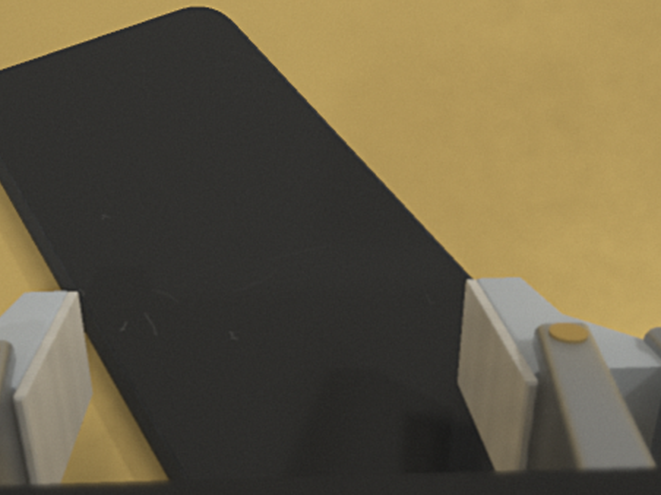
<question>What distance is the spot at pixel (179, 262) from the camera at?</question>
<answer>It's about 141mm away.</answer>
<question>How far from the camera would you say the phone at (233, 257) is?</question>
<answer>The camera is 143mm from the phone at (233, 257).</answer>
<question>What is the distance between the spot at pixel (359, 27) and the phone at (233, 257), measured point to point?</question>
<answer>Looks like 89mm.</answer>
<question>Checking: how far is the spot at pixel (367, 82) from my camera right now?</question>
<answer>The depth is 190mm.</answer>
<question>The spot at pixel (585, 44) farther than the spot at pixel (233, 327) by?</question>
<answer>About 74mm further away.</answer>
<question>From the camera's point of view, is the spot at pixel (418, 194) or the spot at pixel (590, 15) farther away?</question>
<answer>The more distant is the spot at pixel (590, 15).</answer>
